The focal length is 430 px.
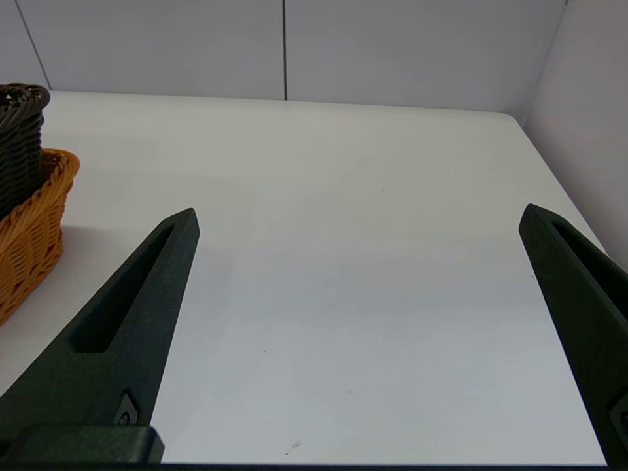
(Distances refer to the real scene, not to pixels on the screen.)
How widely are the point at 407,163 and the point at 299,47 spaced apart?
265 mm

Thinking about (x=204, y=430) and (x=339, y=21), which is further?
(x=339, y=21)

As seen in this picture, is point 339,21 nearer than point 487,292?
No

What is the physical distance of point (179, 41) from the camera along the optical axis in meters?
0.67

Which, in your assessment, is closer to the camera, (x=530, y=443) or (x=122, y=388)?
(x=122, y=388)

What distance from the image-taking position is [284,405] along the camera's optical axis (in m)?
0.31

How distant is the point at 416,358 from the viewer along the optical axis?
1.171 ft

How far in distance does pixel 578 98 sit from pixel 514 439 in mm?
506

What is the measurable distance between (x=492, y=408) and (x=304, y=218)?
26.9 centimetres

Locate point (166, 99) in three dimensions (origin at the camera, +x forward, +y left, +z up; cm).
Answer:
(71.1, 25.3, 23.5)

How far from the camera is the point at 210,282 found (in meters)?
0.40

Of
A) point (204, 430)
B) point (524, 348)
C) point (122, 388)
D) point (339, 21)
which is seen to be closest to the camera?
point (122, 388)

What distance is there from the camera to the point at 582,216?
583mm

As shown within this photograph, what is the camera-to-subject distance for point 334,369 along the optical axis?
0.34 metres

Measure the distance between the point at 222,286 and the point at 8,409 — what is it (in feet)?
1.11

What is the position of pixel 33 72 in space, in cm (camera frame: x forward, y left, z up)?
(69.6, 49.7, 29.0)

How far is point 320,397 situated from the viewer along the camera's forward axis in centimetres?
32.1

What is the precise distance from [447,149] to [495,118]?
175mm

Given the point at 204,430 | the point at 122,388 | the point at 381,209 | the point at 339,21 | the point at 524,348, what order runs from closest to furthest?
the point at 122,388, the point at 204,430, the point at 524,348, the point at 381,209, the point at 339,21

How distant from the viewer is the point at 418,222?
0.50 m

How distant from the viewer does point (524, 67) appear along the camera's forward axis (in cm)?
69.8

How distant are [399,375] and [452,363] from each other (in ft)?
0.16

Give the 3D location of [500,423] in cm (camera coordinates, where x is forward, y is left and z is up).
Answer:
(31.7, -14.2, -14.3)
